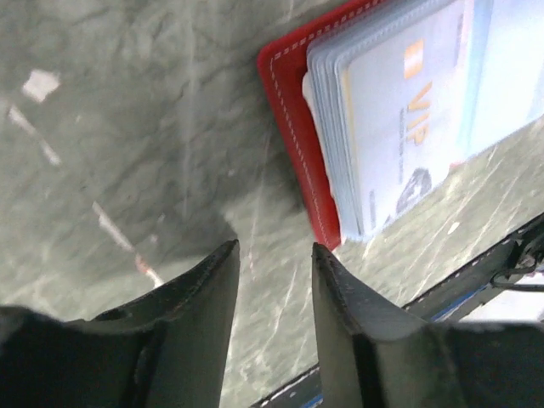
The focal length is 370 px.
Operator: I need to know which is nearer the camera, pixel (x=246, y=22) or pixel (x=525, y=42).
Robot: pixel (x=246, y=22)
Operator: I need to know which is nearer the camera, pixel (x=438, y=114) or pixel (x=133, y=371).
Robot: pixel (x=133, y=371)
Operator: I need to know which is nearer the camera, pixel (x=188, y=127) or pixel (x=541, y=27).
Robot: pixel (x=188, y=127)
